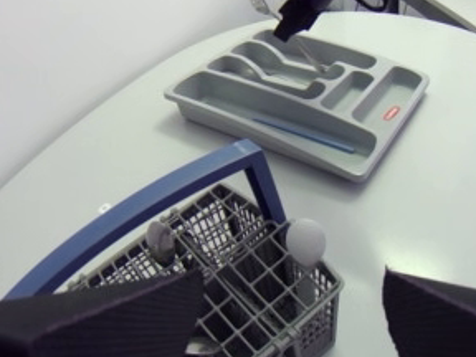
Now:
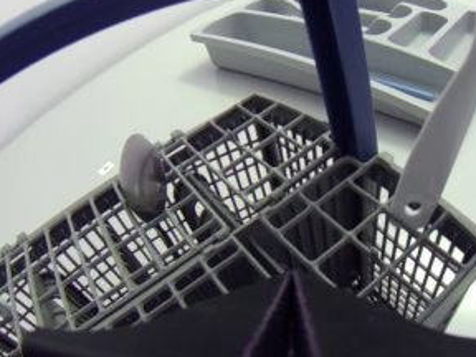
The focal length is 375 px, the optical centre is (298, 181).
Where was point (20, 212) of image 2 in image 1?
[30, 243]
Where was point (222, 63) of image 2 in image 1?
[189, 116]
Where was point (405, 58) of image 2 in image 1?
[333, 120]
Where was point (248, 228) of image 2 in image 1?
[221, 270]
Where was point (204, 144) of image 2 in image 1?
[189, 216]
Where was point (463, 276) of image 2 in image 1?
[328, 295]
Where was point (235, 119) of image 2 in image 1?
[208, 200]
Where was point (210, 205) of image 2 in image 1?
[197, 255]
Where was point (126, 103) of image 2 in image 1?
[111, 149]
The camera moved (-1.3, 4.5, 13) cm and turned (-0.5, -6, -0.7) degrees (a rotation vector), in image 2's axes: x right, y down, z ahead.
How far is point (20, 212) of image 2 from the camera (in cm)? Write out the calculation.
Match in image 1: (30, 243)
Lens distortion: too large to triangulate
Depth by eye ≈ 34.9 cm
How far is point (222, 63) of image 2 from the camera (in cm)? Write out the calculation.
Match in image 1: (189, 116)
Lens distortion: too large to triangulate
Depth by eye ≈ 48.2 cm
